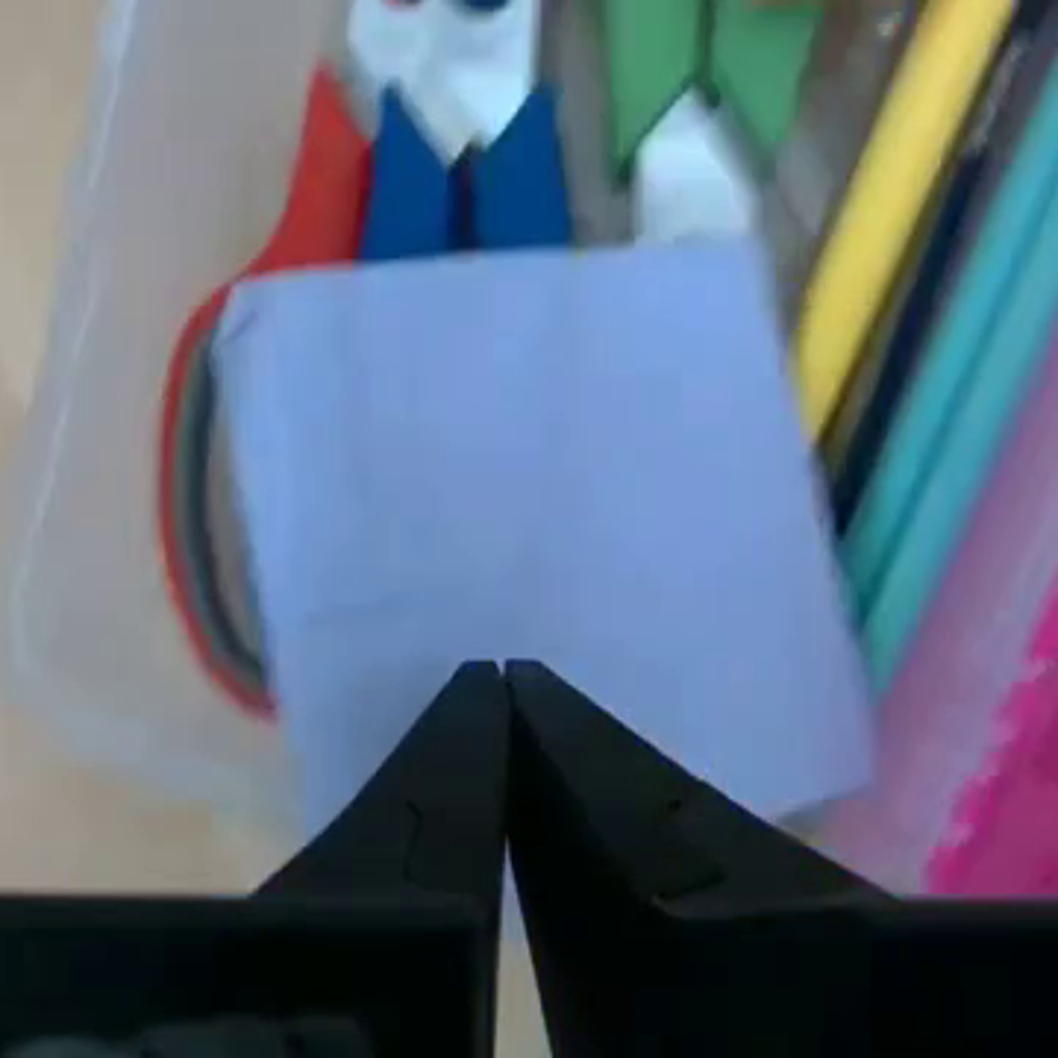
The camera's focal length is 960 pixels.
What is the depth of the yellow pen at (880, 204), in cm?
12.2
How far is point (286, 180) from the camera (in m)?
0.157
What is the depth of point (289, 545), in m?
0.114
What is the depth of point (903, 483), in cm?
12.5
